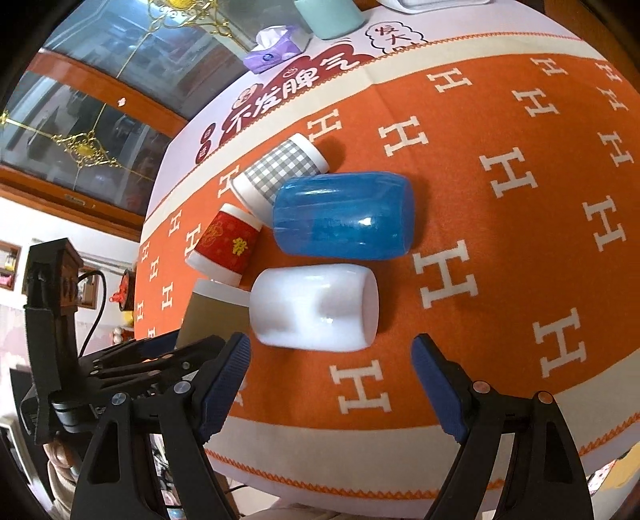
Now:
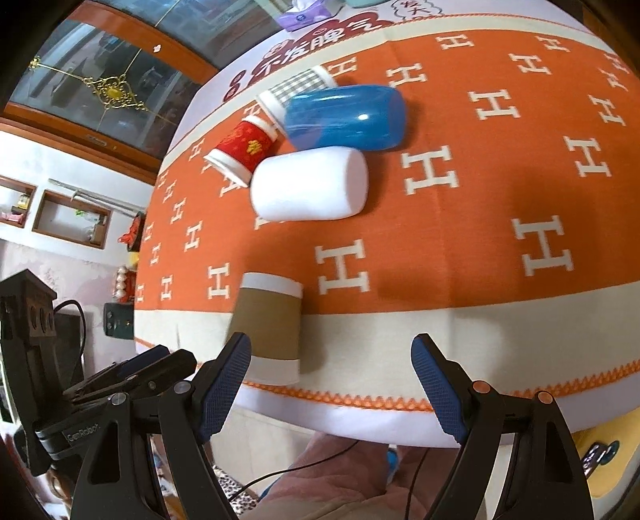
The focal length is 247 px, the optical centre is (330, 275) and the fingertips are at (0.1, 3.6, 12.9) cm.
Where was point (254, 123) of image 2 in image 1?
[234, 215]
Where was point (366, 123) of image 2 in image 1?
[370, 228]
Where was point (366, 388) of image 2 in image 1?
[386, 485]
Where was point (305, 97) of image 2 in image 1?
[291, 187]
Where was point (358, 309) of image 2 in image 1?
[381, 426]
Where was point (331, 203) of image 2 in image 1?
[345, 336]
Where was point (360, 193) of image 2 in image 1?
[374, 320]
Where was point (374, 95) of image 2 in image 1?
[375, 190]
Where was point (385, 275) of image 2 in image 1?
[407, 394]
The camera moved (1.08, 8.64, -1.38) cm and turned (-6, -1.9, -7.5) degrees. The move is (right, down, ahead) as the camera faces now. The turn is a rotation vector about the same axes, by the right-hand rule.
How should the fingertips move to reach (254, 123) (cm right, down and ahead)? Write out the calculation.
Match in image 1: (234, 215)
Lens distortion: too large to triangulate
Depth ≈ 24.9 cm
Right of the camera ≈ -9.4 cm
Down from the camera ≈ -18.6 cm
Offset = (right, down, depth) - fingertips = (-9.4, -18.6, 24.9) - (0.1, 3.6, 12.9) = (-9.5, -22.2, 12.0) cm
Is that point where the fingertips would close? no
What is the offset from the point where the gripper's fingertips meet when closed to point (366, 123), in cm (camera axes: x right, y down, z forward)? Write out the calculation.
Match in image 1: (370, 228)
Lens distortion: too large to triangulate
Depth ≈ 17.4 cm
Right of the camera ≈ 2.9 cm
Down from the camera ≈ -12.6 cm
Offset = (right, down, depth) - fingertips = (2.9, -12.6, 17.4) - (0.1, 3.6, 12.9) = (2.8, -16.2, 4.5) cm
Is that point where the fingertips would close? no
